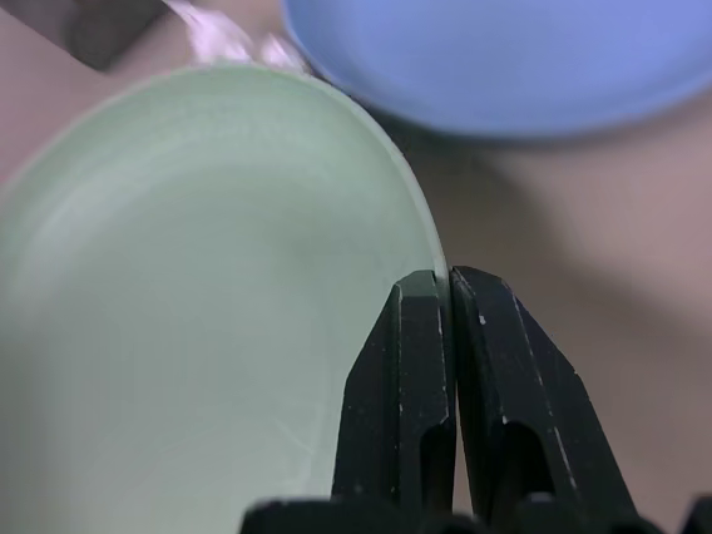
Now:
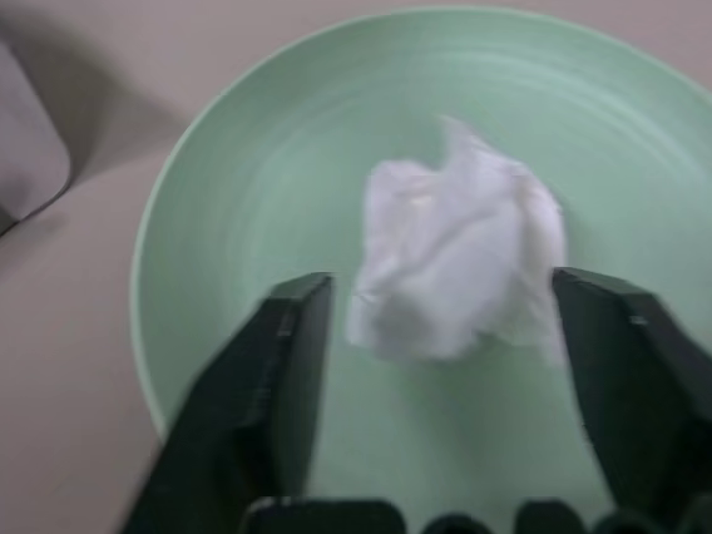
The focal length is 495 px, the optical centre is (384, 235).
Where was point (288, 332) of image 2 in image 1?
on the gripper
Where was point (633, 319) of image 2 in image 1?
on the gripper
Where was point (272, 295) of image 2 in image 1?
on the gripper
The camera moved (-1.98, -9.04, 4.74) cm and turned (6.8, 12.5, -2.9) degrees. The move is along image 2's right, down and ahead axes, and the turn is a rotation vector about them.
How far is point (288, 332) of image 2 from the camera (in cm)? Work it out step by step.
In image 1: it moves with the camera, so can't triangulate
Depth ≈ 7.3 cm
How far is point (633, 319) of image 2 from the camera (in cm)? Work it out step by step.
In image 1: it moves with the camera, so can't triangulate
Depth ≈ 7.5 cm
